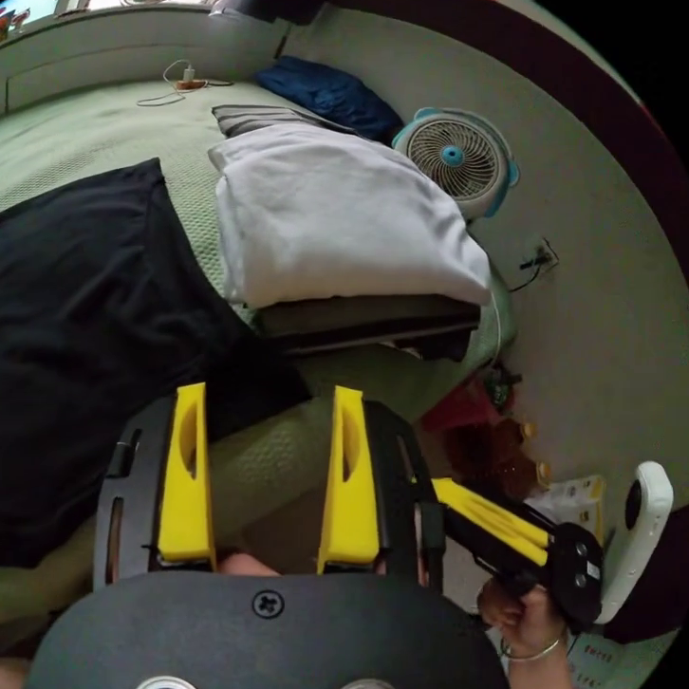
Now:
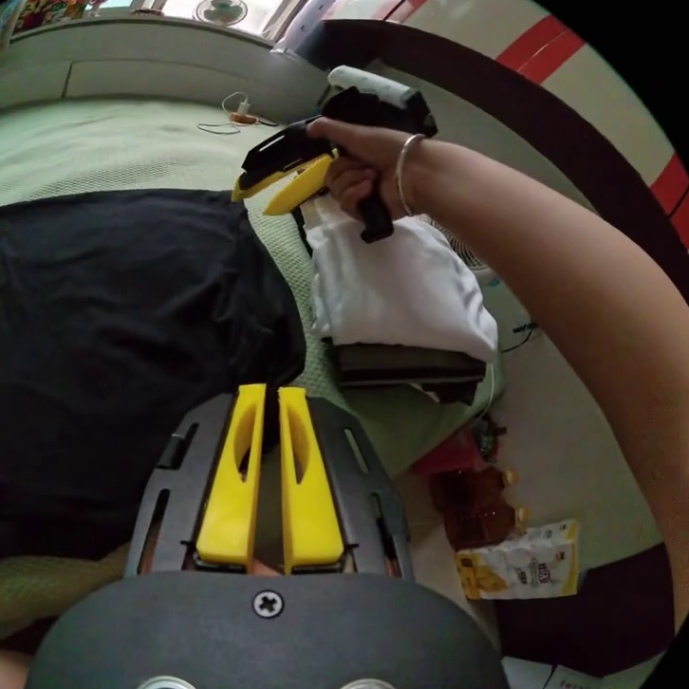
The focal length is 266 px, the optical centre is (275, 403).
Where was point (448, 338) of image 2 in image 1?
[410, 278]
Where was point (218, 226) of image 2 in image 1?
[129, 202]
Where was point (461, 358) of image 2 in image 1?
[439, 302]
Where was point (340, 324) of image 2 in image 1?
[243, 283]
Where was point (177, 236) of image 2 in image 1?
[83, 227]
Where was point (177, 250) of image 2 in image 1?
[81, 242]
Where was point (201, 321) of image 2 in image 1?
[101, 313]
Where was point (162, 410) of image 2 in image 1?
[67, 417]
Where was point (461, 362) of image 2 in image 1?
[441, 307]
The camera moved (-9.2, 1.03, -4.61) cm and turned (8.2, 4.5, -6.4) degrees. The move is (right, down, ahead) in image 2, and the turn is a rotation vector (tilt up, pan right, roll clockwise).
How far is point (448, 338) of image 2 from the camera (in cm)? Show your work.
Match in image 1: (410, 278)
Lens distortion: too large to triangulate
Depth ≈ 26.9 cm
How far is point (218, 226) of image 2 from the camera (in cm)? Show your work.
Match in image 1: (129, 202)
Lens distortion: too large to triangulate
Depth ≈ 29.9 cm
